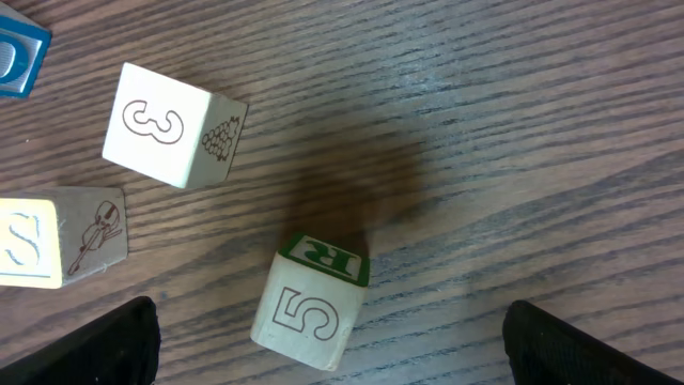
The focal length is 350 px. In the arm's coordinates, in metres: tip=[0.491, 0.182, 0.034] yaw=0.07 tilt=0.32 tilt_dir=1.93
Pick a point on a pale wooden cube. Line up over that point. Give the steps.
Pale wooden cube: pixel (176, 122)
Going straight down, the gripper lands at: (340, 305)
Error right in the image: about -0.048 m
Error up in the image: about 0.054 m
Image right, in the arm's axes = (cos(yaw), sin(yaw)) = (cos(0.07), sin(0.07)) = (0.998, 0.070)
Image up, in the arm's axes = (-sin(yaw), cos(yaw)) = (-0.070, 0.998)
Move = error right * image right + error up * image up = -0.048 * (0.998, 0.070) + 0.054 * (-0.070, 0.998) = (-0.052, 0.051) m
New position = tip + move = (0.491, 0.182) + (-0.052, 0.051) = (0.439, 0.233) m
Distance to move = sqrt((-0.052)^2 + 0.051^2) = 0.073 m
Lined up already (within 0.02 m)? 0.073 >= 0.02, so no
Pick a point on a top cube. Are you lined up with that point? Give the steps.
Top cube: pixel (25, 36)
Going straight down, the gripper lands at: (340, 305)
Error right in the image: about -0.120 m
Error up in the image: about 0.088 m
Image right, in the arm's axes = (cos(yaw), sin(yaw)) = (cos(0.07), sin(0.07)) = (0.998, 0.070)
Image up, in the arm's axes = (-sin(yaw), cos(yaw)) = (-0.070, 0.998)
Move = error right * image right + error up * image up = -0.120 * (0.998, 0.070) + 0.088 * (-0.070, 0.998) = (-0.126, 0.079) m
New position = tip + move = (0.491, 0.182) + (-0.126, 0.079) = (0.365, 0.261) m
Distance to move = sqrt((-0.126)^2 + 0.079^2) = 0.149 m
Lined up (within 0.02 m)? 0.149 >= 0.02, so no
